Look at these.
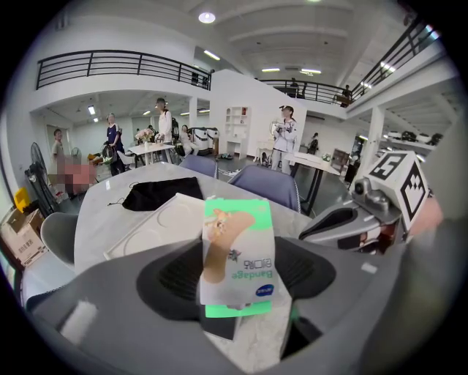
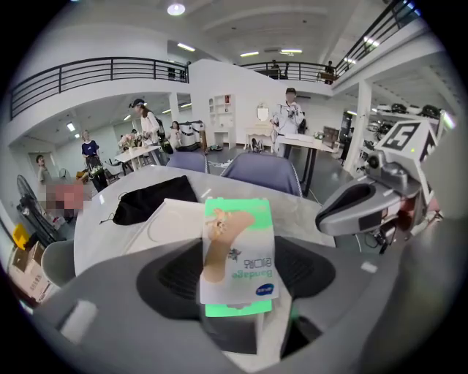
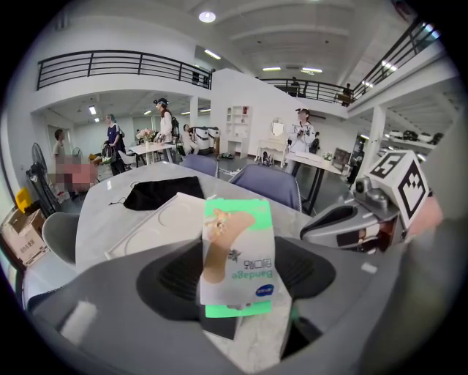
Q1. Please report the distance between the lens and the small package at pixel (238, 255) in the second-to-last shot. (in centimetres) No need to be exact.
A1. 9 centimeters

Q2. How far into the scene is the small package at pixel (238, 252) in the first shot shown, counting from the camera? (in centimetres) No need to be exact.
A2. 9 centimeters

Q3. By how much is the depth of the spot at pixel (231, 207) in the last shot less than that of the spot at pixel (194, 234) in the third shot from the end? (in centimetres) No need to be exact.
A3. 10 centimeters

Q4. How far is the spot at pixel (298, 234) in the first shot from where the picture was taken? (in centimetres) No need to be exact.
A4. 30 centimeters

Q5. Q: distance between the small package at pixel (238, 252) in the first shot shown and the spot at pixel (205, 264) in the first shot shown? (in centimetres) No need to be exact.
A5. 3 centimeters

